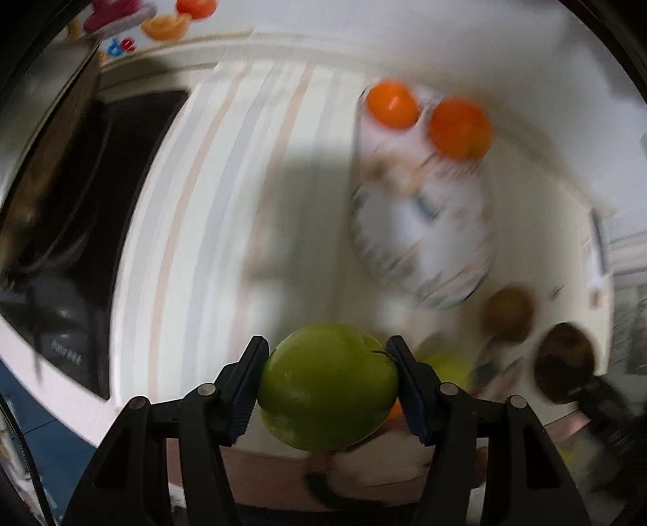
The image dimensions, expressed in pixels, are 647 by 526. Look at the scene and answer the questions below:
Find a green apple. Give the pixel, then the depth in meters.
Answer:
(324, 390), 0.076 meters

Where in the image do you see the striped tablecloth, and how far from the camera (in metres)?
[210,202], 0.223 metres

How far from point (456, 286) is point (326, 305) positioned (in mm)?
123

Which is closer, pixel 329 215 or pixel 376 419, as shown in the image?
pixel 376 419

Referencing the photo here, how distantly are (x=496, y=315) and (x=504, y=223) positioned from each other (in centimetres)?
13.9

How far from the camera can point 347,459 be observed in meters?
0.196

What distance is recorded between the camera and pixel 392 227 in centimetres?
23.4

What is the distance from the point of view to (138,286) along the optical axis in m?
0.200

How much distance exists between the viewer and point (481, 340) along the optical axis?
0.776 feet

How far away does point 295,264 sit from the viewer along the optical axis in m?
0.224

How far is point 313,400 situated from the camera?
0.076m

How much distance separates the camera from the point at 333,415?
0.075m

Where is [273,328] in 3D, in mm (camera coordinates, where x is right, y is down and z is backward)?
(-44, 58, -212)

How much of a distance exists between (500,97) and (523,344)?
1.196 feet

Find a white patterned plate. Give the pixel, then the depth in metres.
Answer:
(422, 226), 0.240 metres

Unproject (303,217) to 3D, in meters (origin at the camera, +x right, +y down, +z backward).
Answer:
(-0.019, -0.043, -0.232)

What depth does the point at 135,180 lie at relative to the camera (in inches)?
8.38

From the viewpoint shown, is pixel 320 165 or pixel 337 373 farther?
pixel 320 165

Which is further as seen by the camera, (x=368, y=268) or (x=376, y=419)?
(x=368, y=268)

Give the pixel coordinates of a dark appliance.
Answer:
(80,226)

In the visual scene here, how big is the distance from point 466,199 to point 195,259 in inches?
11.64
